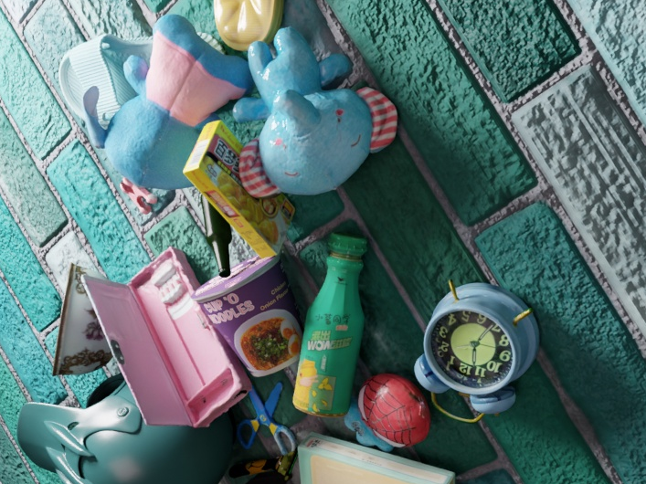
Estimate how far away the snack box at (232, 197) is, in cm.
94.7
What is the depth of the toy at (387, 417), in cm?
98.7
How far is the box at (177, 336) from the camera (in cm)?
104.1
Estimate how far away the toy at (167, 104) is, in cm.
96.7
